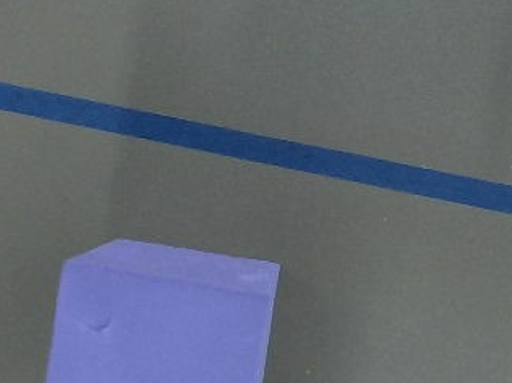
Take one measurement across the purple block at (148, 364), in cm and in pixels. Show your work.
True size ≈ 6.1 cm
Endpoints: (51, 349), (261, 382)
Apparent size = √((261 − 51)² + (382 − 349)²) = 213 px
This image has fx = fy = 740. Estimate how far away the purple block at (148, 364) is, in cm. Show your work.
Depth = focal length × true size ÷ apparent size = 740 × 6.1 ÷ 213 = 21.2 cm
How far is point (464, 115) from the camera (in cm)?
27.0
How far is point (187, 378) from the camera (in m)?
0.213
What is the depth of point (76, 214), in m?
0.274
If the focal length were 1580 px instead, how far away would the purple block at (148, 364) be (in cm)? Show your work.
Depth = focal length × true size ÷ apparent size = 1580 × 6.1 ÷ 213 = 45.2 cm
